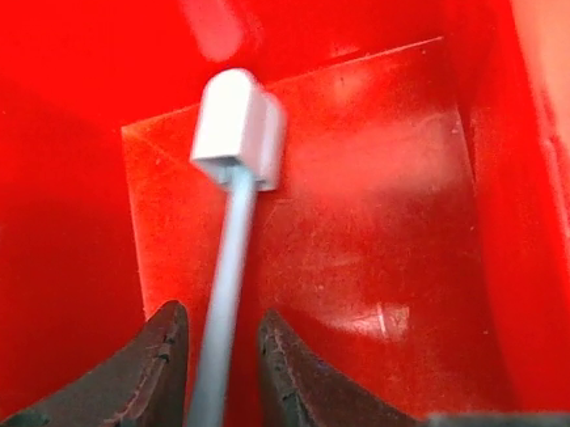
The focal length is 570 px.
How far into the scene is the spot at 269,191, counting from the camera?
About 6.3 inches
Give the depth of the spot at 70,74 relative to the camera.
About 5.3 inches
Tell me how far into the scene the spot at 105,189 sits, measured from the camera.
About 6.3 inches
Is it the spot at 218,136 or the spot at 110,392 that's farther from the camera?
The spot at 218,136
